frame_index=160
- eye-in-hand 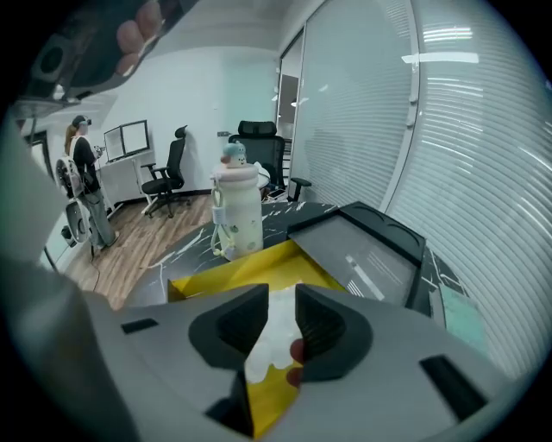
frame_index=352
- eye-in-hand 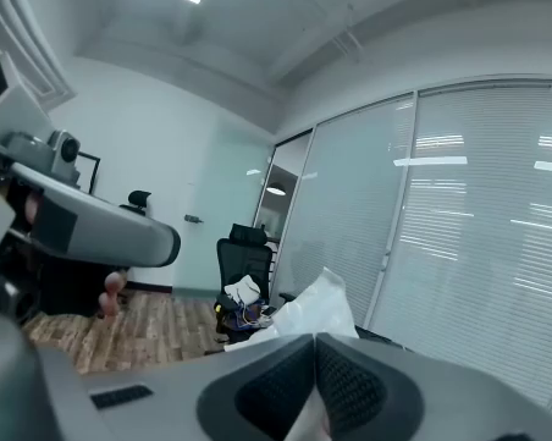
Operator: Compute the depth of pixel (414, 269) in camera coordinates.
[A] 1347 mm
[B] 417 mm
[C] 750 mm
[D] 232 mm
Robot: C
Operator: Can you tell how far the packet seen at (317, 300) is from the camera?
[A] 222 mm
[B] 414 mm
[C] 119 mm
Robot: C
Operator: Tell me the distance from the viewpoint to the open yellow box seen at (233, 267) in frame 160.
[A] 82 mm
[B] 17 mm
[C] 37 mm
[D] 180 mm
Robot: D
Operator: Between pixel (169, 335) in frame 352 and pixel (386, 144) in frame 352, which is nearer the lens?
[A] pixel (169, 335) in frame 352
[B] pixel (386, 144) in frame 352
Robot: B
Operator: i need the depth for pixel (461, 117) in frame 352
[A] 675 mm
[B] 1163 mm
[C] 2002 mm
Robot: A
